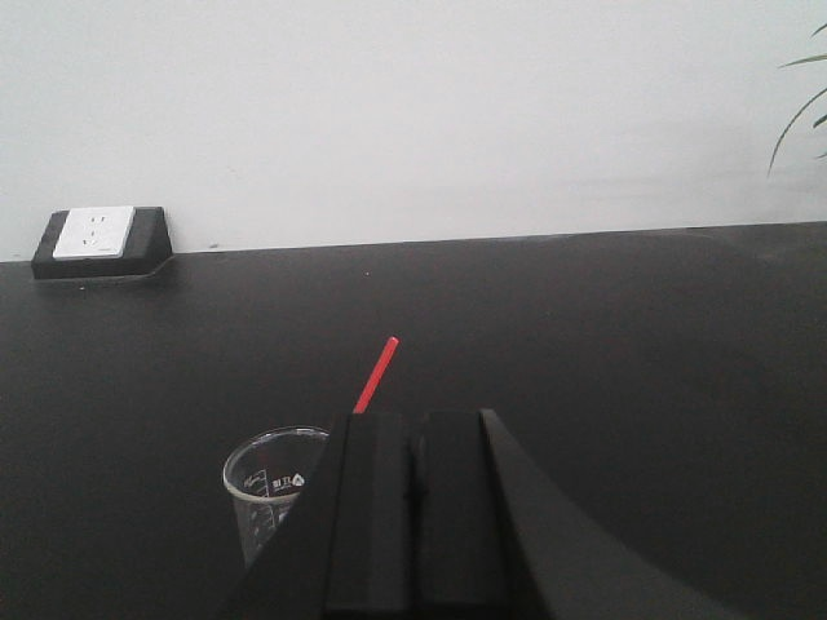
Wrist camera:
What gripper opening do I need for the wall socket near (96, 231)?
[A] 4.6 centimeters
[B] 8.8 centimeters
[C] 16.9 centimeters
[B]
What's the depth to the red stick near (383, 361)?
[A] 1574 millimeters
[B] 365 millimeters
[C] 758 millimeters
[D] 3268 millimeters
[B]
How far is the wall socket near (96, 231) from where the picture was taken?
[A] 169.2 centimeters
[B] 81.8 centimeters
[B]
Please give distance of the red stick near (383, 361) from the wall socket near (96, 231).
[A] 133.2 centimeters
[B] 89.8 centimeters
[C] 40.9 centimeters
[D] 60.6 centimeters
[D]
